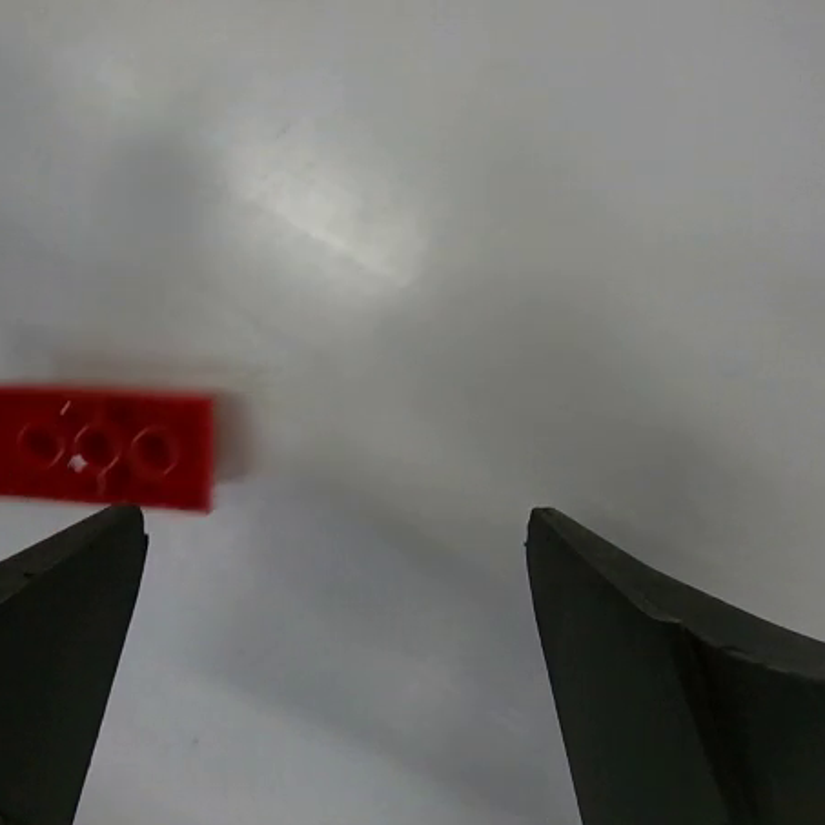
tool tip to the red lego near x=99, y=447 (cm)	7.6
